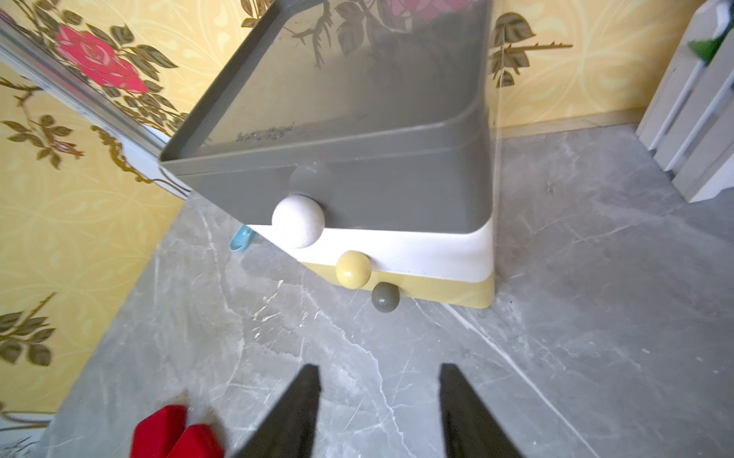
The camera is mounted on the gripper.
depth to pixel (140, 142) (inches): 22
pixel (397, 416) depth from viewpoint (inches): 10
camera depth of pixel (617, 244) (inches): 9
lens-to-pixel (181, 373) distance (inches): 14
closer to viewer pixel (568, 362) vs pixel (177, 410): pixel (568, 362)
pixel (548, 123) distance from viewpoint (inches): 13
